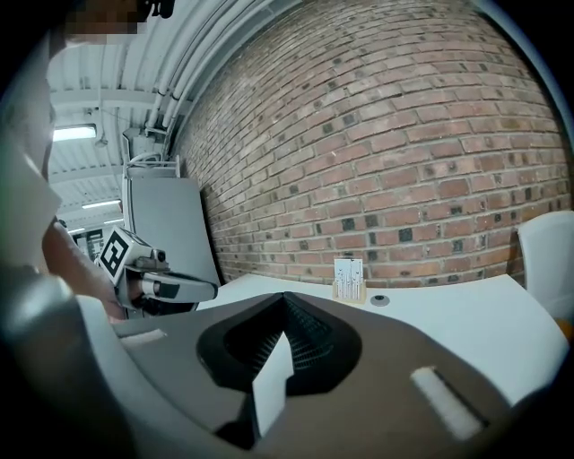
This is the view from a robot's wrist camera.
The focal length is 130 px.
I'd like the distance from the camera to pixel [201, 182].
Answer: approximately 104.1 cm
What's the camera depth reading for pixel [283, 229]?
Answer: approximately 60.5 cm
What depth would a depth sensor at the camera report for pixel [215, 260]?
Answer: approximately 110.7 cm
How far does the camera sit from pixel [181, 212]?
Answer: approximately 82.4 cm
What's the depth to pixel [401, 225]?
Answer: approximately 33.8 cm
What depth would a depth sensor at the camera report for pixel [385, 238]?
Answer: approximately 37.4 cm
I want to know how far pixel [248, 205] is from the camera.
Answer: approximately 71.4 cm
